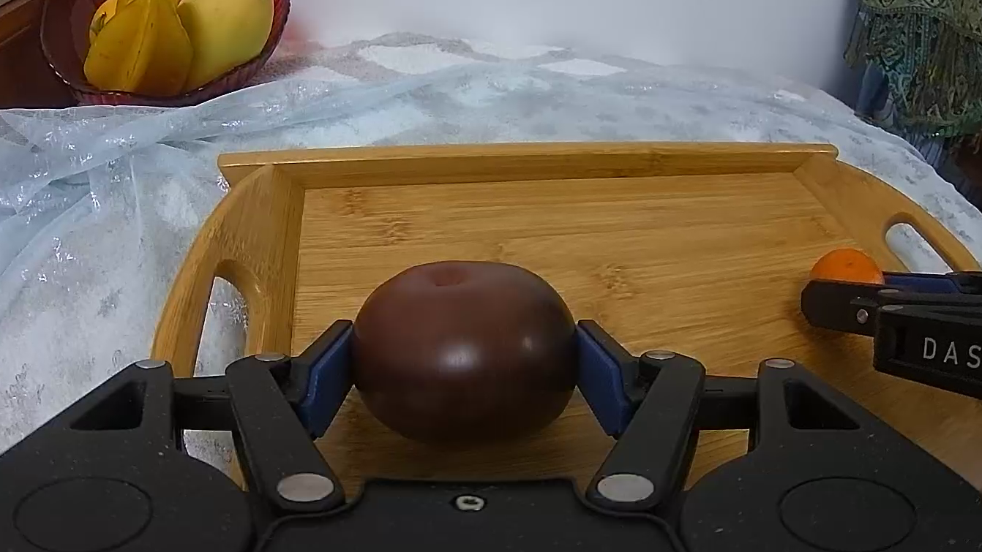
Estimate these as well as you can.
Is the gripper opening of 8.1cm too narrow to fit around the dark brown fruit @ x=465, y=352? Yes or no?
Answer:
No.
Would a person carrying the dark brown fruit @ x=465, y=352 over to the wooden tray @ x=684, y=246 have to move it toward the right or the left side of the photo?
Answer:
Right.
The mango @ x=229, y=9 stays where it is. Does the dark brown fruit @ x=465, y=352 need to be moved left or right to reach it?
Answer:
Left.
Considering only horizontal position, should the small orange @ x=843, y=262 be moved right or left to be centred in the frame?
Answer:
Left.
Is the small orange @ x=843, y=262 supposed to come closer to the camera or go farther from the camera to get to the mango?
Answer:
Farther.
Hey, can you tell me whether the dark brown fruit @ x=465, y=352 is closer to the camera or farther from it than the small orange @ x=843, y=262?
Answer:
Closer.
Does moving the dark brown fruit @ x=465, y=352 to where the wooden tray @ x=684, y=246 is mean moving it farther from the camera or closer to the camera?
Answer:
Farther.
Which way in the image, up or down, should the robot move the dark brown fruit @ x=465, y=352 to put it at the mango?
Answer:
Up.
